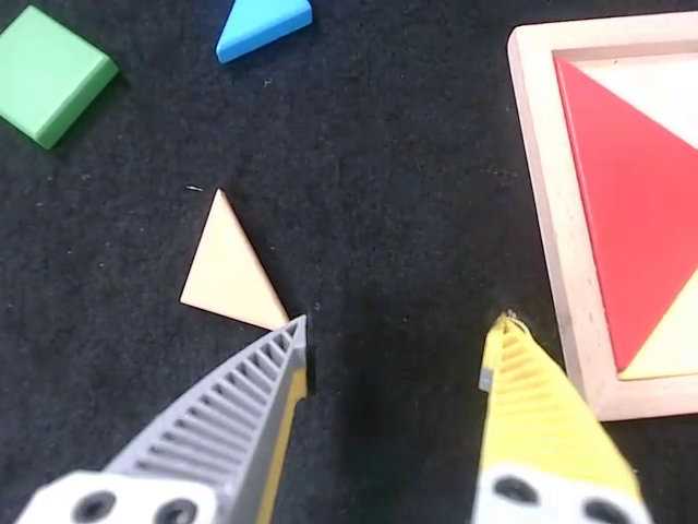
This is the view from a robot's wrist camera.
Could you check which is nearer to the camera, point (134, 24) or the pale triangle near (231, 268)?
The pale triangle near (231, 268).

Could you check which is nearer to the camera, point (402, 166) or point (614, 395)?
Point (614, 395).

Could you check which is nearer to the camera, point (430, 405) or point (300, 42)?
Point (430, 405).

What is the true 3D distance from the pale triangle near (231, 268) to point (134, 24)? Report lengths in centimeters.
9.3 cm.

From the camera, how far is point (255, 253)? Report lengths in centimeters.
15.0 cm.

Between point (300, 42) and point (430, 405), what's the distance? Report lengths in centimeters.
12.2 cm.

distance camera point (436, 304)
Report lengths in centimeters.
14.6 cm.

